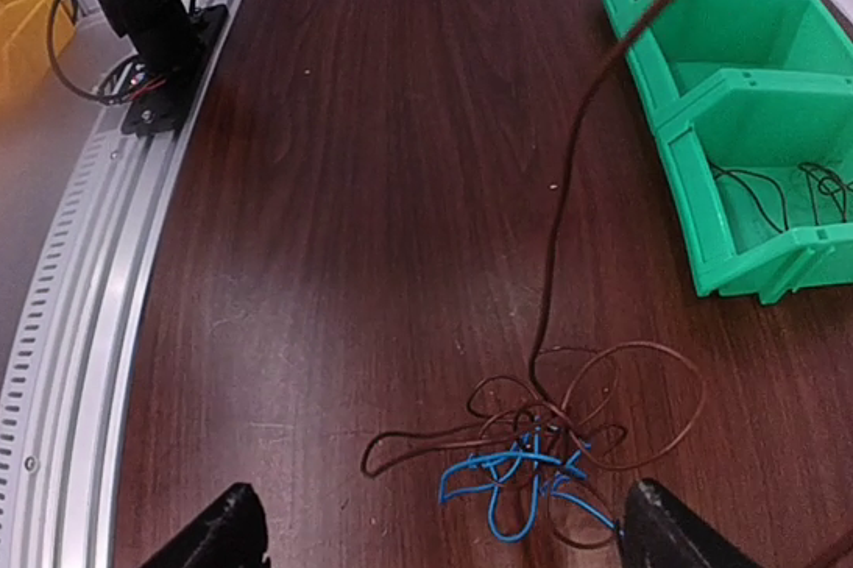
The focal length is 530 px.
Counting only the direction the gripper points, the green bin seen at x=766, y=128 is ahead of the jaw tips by 247 millimeters.
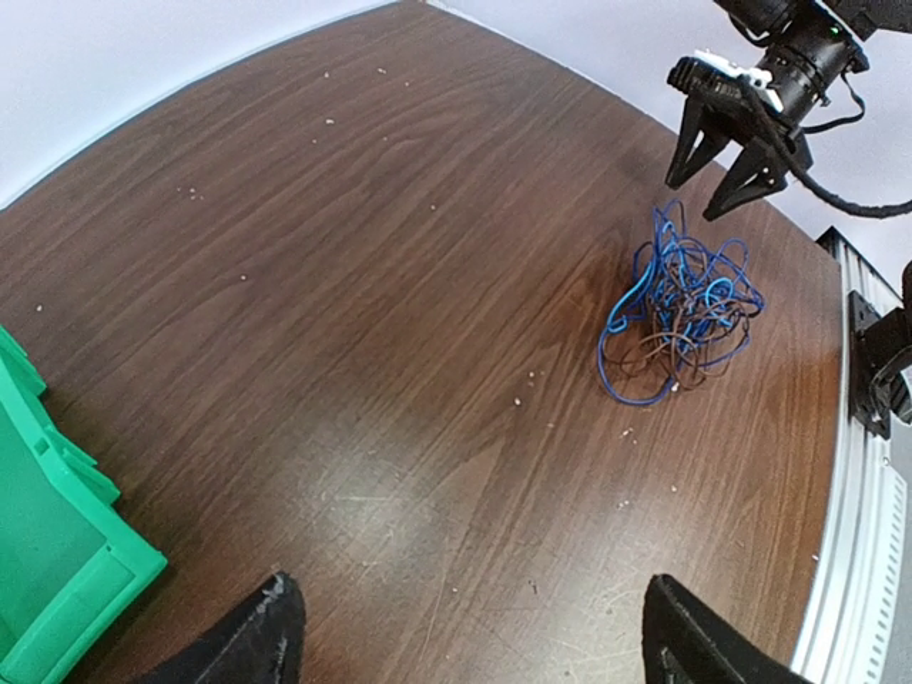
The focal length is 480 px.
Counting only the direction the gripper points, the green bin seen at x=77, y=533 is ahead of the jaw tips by 57 millimeters.
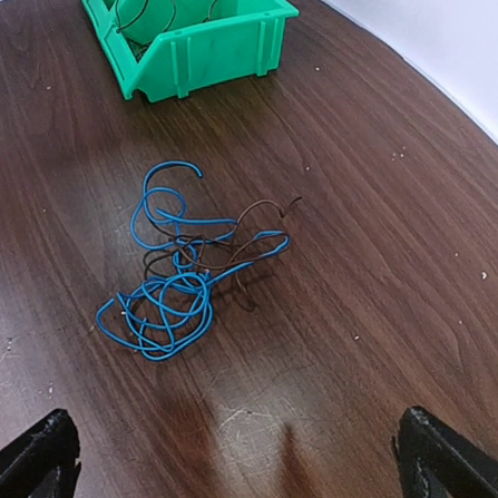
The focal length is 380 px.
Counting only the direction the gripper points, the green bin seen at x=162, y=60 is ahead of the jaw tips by 282 millimeters.
